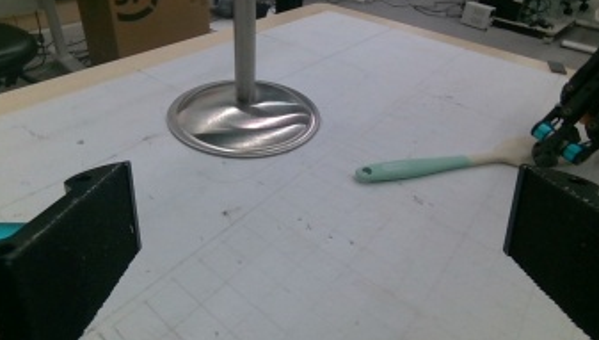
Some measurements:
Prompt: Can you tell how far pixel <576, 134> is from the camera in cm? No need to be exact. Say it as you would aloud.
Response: Thirty-four centimetres

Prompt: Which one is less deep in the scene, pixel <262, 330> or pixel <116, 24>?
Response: Pixel <262, 330>

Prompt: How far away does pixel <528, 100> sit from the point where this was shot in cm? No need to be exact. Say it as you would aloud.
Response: Forty-eight centimetres

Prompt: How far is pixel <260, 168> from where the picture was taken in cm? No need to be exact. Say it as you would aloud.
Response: Thirty-two centimetres

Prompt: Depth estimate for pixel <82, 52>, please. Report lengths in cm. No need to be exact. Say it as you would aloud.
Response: One hundred ninety-five centimetres

